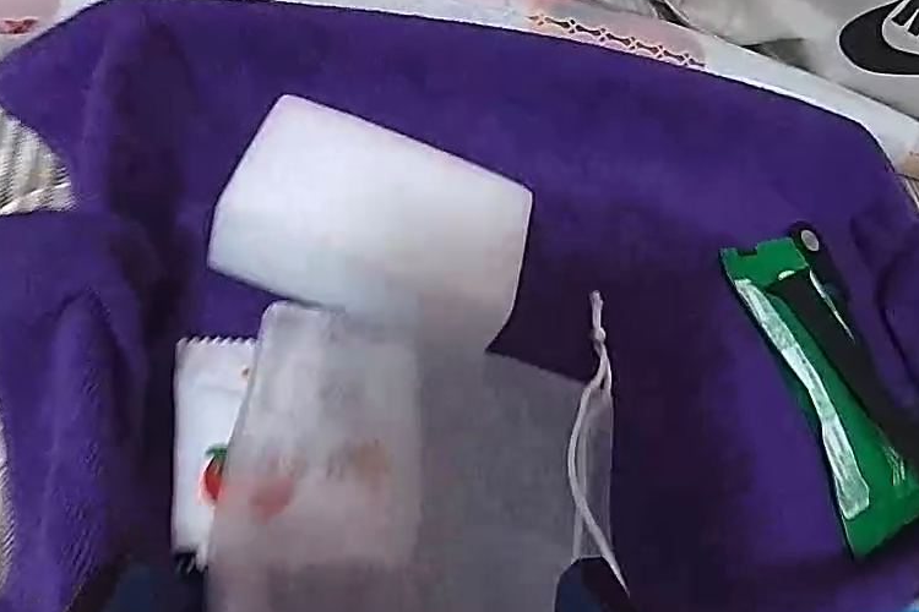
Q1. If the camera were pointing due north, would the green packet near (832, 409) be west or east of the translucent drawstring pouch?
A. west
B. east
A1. B.

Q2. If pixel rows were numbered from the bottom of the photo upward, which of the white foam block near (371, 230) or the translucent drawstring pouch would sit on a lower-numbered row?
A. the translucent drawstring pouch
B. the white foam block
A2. A.

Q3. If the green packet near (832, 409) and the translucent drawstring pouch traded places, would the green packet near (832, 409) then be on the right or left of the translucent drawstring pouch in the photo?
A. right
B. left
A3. B.

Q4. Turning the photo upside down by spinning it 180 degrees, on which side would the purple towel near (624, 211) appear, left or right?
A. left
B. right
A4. A.

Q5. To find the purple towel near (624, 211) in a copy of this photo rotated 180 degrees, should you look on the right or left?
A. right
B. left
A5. B.

